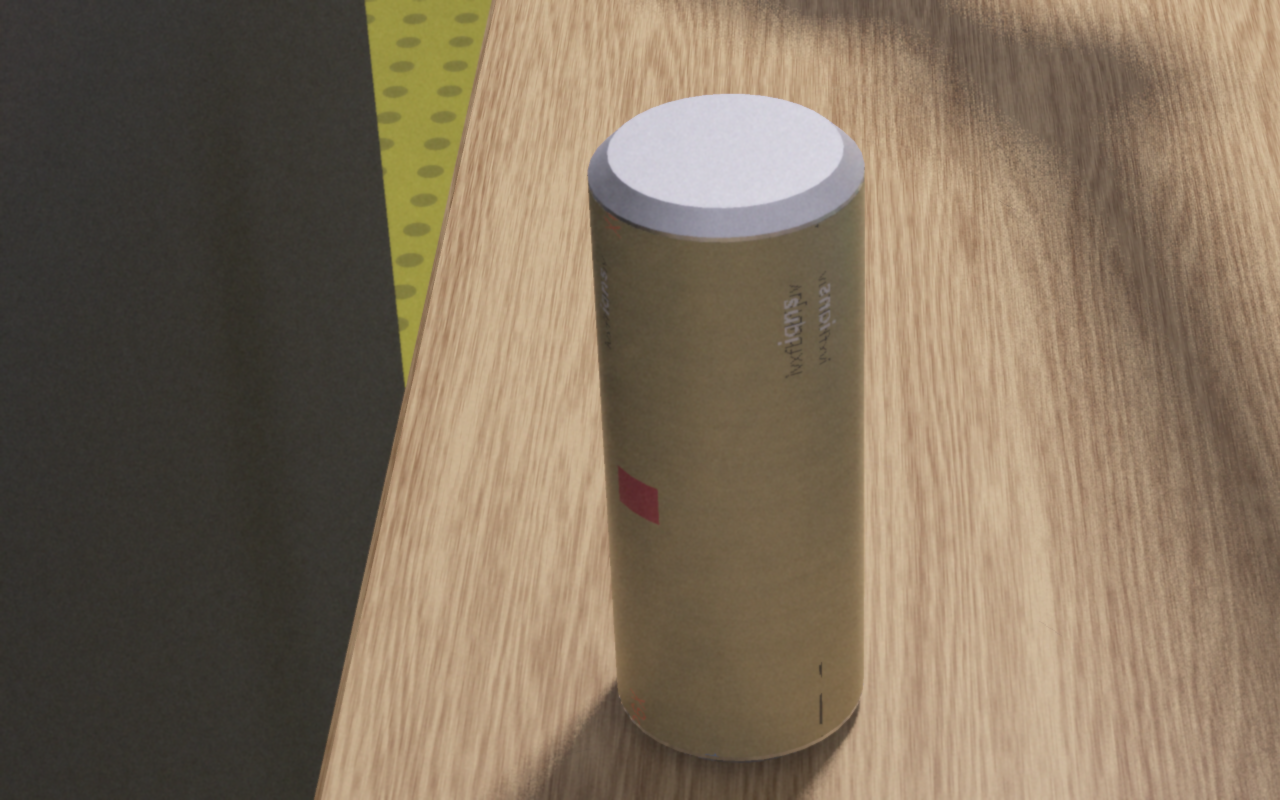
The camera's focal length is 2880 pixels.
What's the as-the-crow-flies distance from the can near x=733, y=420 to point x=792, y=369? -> About 1.5 cm.
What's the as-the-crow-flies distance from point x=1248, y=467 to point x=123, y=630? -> About 40.3 cm.
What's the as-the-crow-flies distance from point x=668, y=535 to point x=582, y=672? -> About 7.1 cm.
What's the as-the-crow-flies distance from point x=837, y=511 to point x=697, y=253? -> About 7.1 cm.
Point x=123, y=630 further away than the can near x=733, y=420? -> yes
